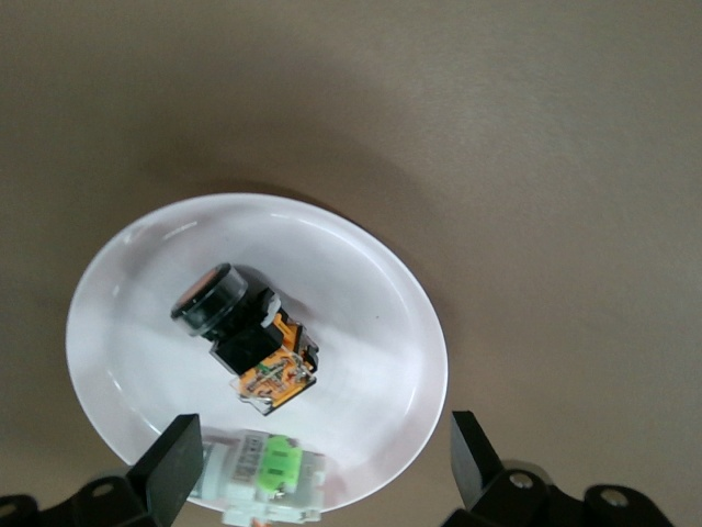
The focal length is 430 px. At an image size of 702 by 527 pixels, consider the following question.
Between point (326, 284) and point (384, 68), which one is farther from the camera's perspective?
point (326, 284)

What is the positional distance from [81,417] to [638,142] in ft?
1.041

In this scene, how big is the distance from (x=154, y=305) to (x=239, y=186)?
76 millimetres

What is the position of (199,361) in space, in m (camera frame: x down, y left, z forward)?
(0.051, 0.081, 0.224)

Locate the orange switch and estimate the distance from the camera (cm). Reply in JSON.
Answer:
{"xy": [242, 333], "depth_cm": 18.4}

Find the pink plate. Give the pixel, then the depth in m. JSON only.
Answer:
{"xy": [362, 284], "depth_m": 0.205}

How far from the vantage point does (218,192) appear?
0.637ft

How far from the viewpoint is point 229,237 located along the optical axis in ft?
0.648

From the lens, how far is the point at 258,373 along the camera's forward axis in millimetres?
193

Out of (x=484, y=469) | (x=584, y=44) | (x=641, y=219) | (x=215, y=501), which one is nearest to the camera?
(x=484, y=469)

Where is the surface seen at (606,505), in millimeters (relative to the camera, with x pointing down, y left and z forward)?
(53, -56, 93)

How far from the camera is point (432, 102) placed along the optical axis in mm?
180

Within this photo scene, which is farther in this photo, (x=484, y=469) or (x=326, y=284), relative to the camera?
(x=326, y=284)

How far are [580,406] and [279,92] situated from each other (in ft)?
0.739

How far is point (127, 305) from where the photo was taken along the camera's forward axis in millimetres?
209

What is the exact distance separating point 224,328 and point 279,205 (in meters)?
0.058

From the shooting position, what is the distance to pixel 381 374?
225 mm

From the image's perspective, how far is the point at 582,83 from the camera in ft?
0.578

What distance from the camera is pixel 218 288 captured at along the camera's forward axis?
0.180 metres
